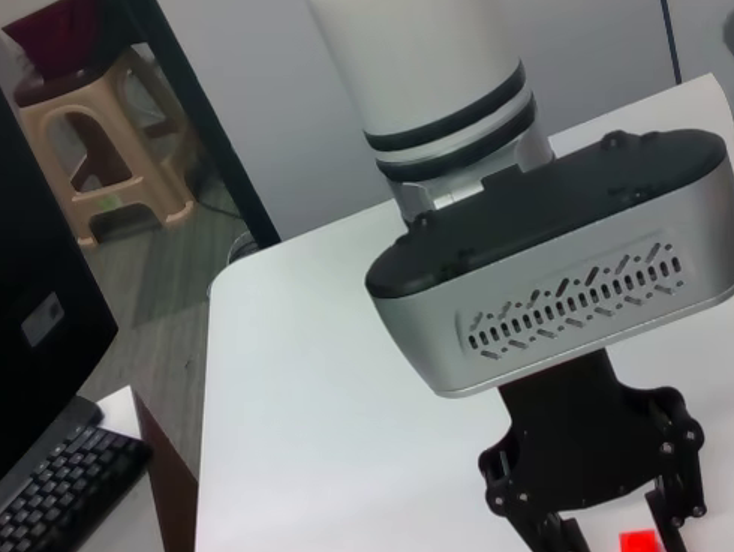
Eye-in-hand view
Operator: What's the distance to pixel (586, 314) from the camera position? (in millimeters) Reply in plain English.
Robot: Pixel (586, 314) is at a depth of 289 millimeters.
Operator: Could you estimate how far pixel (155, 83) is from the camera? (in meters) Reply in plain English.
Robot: The distance from the camera to pixel (155, 83) is 2.646 meters.
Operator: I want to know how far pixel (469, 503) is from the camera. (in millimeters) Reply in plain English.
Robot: In this image, the depth of pixel (469, 503) is roughly 468 millimeters.
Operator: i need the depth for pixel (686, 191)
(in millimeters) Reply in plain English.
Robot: Pixel (686, 191) has a depth from the camera of 266 millimeters.
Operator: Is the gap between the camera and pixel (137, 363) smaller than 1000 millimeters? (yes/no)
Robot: no
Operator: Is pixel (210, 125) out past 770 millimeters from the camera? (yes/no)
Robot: yes
